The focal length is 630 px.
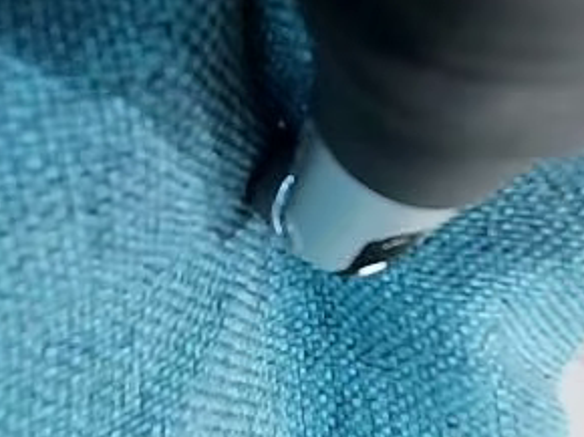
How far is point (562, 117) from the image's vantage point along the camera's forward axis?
0.066 metres

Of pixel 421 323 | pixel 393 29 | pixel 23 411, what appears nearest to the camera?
pixel 393 29

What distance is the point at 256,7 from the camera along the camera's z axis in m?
0.087

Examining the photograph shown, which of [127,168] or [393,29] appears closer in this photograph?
[393,29]

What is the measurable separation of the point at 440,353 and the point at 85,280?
61 mm

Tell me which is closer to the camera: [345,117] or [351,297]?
[345,117]

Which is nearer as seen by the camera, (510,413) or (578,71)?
(578,71)

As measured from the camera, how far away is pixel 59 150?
76 millimetres

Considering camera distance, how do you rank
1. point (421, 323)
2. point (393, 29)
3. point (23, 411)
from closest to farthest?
point (393, 29) < point (23, 411) < point (421, 323)

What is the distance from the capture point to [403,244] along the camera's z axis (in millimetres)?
93

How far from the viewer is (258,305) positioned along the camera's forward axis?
0.104m

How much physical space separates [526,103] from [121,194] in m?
0.049

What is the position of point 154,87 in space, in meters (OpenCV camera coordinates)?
(-0.018, -0.017, 0.081)

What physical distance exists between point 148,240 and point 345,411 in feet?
0.161

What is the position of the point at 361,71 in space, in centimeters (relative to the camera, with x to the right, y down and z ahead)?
(0.7, -1.5, 6.5)

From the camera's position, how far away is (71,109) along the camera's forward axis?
0.075m

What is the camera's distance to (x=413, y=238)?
3.60 inches

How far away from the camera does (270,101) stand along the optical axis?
0.309ft

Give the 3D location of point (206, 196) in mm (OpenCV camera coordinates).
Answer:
(-13, -3, 92)

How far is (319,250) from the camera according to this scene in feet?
0.311

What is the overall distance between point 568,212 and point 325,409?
51 millimetres

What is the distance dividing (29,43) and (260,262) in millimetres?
49

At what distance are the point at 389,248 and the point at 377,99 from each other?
0.103ft
